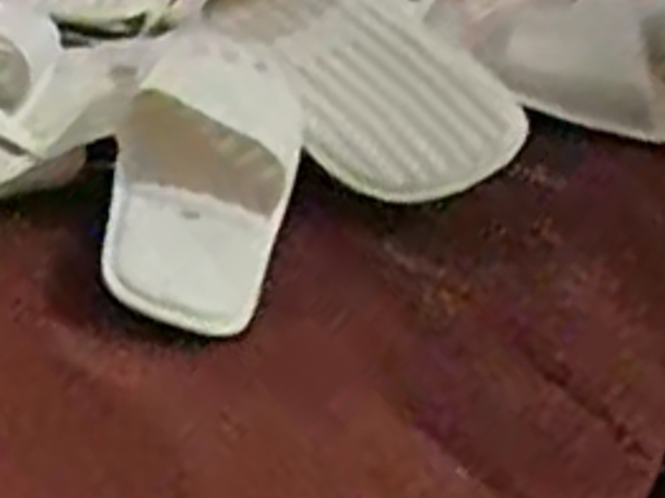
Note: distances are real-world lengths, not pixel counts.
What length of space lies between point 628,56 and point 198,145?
1.139ft

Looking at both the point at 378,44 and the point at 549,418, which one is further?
the point at 378,44

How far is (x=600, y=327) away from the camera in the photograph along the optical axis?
2.460 ft

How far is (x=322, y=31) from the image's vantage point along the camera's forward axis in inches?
35.11

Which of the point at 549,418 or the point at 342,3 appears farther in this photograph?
the point at 342,3

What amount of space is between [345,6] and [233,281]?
0.845 feet

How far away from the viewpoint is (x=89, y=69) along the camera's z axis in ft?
2.731

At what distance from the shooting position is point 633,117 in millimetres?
983

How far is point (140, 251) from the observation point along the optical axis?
2.343 feet

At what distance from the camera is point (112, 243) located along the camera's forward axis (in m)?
0.724

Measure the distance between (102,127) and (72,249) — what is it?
0.078 m

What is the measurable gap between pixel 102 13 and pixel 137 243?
9.77 inches

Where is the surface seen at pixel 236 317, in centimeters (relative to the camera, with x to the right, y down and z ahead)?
(-4.5, 3.2, 70.8)

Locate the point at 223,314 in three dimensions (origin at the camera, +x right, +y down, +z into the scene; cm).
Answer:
(-5.1, 3.1, 70.2)

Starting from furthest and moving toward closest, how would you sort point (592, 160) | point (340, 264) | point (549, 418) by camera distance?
1. point (592, 160)
2. point (340, 264)
3. point (549, 418)

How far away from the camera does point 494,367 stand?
716 millimetres

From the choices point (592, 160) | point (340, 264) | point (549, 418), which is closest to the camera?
point (549, 418)

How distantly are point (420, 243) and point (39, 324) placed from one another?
0.682ft

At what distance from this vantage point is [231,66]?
33.27 inches

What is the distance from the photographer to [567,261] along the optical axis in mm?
793

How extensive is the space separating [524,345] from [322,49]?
24.2 cm

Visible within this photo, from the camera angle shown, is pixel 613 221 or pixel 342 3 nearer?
pixel 613 221

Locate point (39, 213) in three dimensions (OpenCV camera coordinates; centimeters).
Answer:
(-14.9, -1.8, 75.1)
